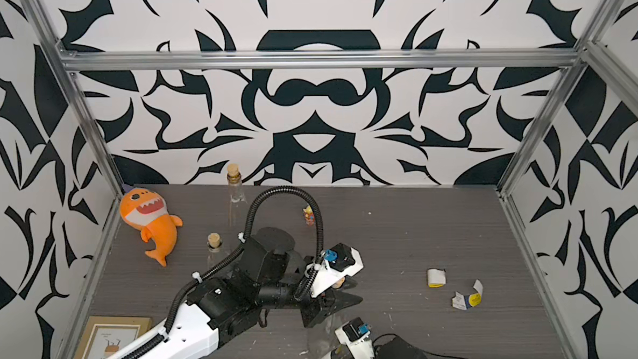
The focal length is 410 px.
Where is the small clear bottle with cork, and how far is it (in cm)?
(214, 240), 76.5 cm
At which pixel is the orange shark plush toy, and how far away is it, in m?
(155, 225), 1.061 m
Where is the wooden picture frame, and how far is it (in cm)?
(101, 335), 92.3 cm
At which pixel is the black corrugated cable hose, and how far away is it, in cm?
(128, 357), 45.3 cm
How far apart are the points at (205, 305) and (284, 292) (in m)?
0.12
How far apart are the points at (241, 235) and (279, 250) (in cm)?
5.6
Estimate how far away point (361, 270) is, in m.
0.60
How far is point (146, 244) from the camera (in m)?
1.04
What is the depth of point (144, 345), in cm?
46.7
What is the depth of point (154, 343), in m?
0.47
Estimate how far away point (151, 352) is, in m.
0.47
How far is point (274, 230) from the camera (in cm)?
58.9
